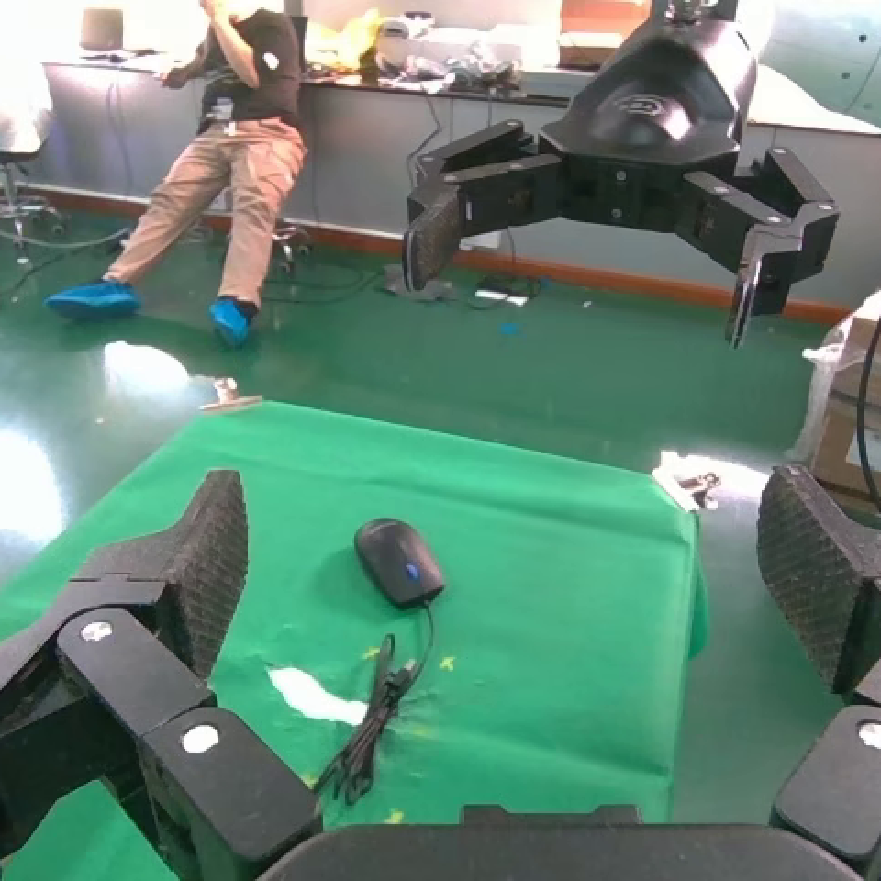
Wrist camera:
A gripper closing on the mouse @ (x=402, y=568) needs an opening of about 6 cm.
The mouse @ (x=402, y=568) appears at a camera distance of 70 cm.
